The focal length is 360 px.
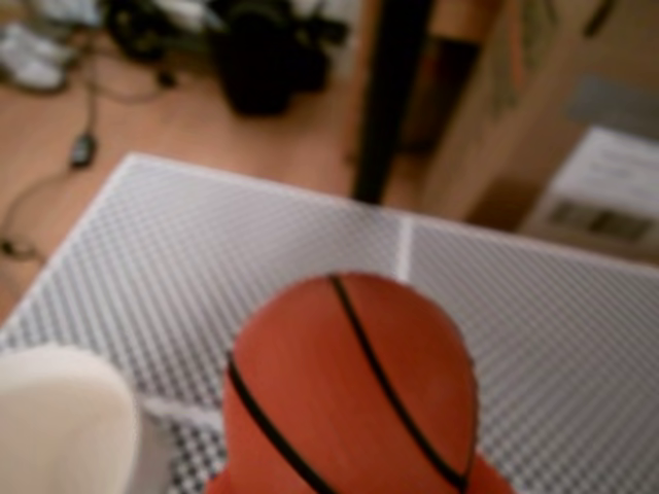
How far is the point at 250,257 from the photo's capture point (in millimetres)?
307

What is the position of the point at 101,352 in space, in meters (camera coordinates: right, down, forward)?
(-0.161, 0.071, 0.255)

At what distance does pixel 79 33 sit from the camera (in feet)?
4.015

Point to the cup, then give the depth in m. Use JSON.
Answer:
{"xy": [58, 421], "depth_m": 0.202}

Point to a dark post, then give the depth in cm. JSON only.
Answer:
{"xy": [386, 97], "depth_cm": 26.4}

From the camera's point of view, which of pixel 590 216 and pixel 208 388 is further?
pixel 590 216

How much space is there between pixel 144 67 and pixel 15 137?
1.442 feet

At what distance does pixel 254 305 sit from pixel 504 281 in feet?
0.711

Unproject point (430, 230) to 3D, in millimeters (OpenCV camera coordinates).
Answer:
(98, -21, 340)

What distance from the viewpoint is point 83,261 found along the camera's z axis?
0.289 metres

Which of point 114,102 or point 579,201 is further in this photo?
point 114,102

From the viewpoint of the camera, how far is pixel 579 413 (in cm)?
26.2

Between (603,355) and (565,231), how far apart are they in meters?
0.268

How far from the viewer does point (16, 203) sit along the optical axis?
0.876 m

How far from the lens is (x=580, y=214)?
0.479 metres

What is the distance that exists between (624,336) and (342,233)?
0.255 m

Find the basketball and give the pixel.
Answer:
(350, 391)

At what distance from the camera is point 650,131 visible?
38.0 cm

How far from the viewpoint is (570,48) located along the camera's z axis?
35.1cm

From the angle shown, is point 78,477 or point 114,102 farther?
point 114,102
